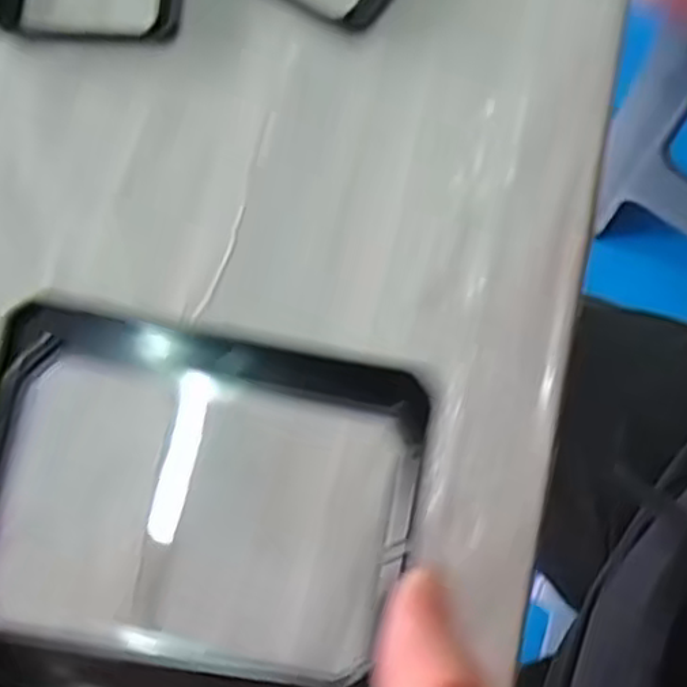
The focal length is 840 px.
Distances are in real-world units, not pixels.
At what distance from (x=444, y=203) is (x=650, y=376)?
0.601 ft

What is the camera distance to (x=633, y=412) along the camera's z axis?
0.409m

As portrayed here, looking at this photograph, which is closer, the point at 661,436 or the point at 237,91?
the point at 237,91

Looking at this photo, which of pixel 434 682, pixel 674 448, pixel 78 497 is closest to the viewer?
pixel 434 682

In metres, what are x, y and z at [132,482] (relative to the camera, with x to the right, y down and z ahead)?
(-0.039, 0.026, 0.160)

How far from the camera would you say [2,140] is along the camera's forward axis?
30.7cm

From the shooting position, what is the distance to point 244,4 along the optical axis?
1.066ft

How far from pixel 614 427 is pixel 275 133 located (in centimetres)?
22.3

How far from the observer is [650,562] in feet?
1.071

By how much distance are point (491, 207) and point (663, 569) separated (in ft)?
0.526

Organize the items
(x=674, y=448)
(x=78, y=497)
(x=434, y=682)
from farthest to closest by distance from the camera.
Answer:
(x=674, y=448), (x=78, y=497), (x=434, y=682)

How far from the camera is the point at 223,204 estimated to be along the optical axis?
11.65 inches

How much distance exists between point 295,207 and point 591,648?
210 millimetres

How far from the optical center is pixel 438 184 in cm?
29.4

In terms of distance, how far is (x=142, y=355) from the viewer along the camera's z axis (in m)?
0.164

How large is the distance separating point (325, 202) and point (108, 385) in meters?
0.150

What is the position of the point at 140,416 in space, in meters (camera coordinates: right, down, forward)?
(-0.037, 0.014, 0.163)

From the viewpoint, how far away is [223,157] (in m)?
0.299

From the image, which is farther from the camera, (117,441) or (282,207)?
(282,207)

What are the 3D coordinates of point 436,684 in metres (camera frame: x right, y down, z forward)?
(0.015, 0.054, 0.131)

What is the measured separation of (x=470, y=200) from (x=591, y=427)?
0.173 m

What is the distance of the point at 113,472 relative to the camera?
16.1cm

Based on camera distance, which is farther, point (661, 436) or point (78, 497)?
point (661, 436)
